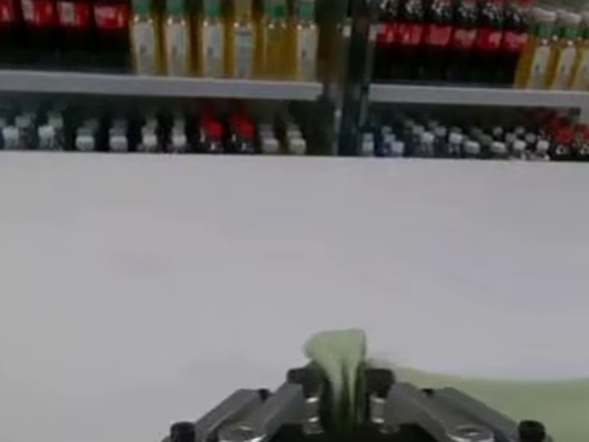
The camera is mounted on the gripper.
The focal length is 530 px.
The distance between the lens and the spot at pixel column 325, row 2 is 122.7cm.
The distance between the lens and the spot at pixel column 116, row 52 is 118.6cm.
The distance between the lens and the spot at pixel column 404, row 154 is 144.7cm.
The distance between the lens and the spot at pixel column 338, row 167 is 55.4cm.
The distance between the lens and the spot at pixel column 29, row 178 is 47.6cm.
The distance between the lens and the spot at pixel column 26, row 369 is 28.0cm.
